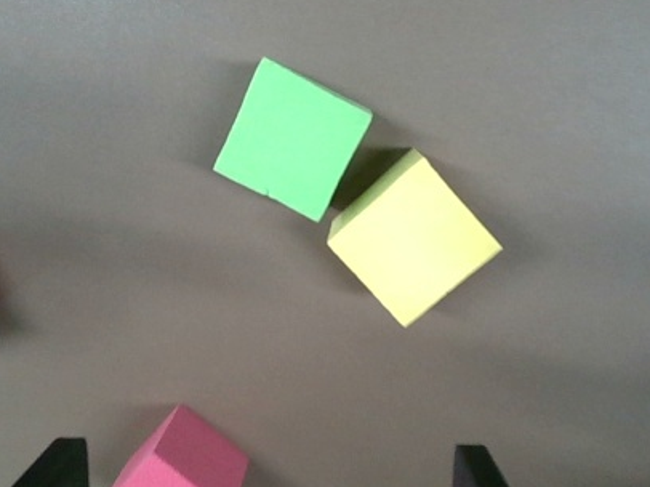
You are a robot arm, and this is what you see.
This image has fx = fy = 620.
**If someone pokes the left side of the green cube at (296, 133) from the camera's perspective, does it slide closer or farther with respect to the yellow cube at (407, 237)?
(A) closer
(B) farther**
(A)

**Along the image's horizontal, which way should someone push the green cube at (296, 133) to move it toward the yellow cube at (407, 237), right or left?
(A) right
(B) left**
(A)

